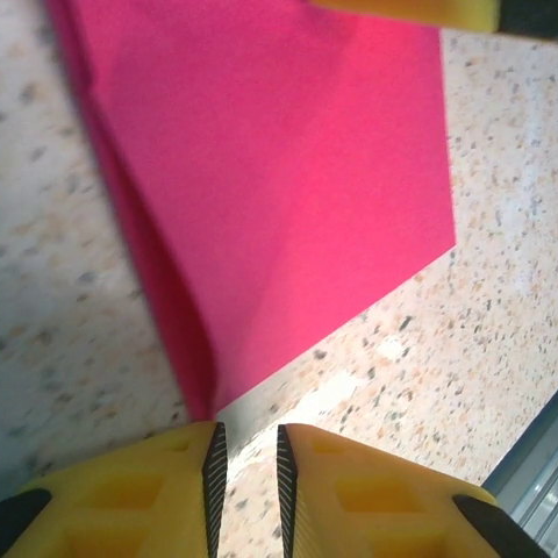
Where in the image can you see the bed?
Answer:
This photo doesn't show any bed.
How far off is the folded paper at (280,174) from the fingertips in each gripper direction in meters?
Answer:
Right: 0.006 m, up: 0.050 m and forward: 0.024 m.
